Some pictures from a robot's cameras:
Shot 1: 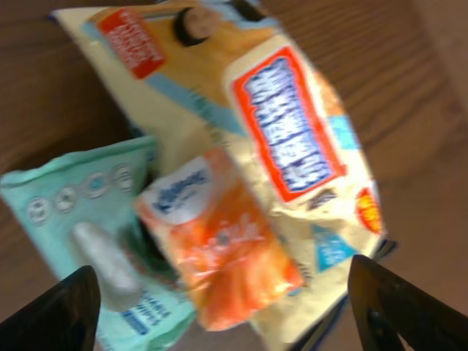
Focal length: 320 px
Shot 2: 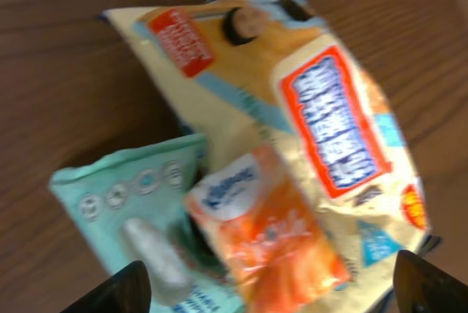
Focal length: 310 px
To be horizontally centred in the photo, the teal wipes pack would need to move right.
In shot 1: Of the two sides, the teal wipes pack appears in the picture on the left.
